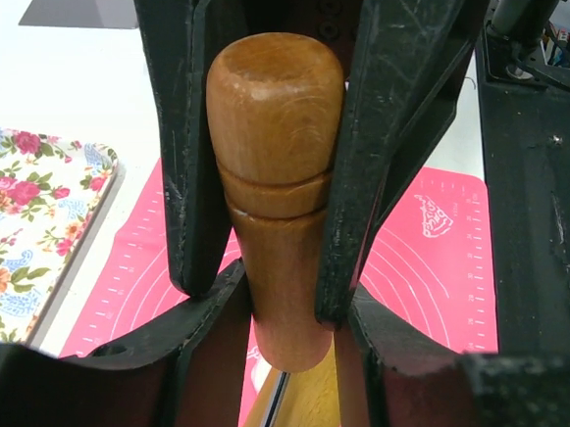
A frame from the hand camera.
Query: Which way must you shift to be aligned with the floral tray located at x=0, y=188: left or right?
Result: left
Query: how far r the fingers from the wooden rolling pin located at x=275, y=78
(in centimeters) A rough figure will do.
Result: 8
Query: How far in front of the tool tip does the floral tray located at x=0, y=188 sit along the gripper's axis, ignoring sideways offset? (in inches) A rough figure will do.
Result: 7
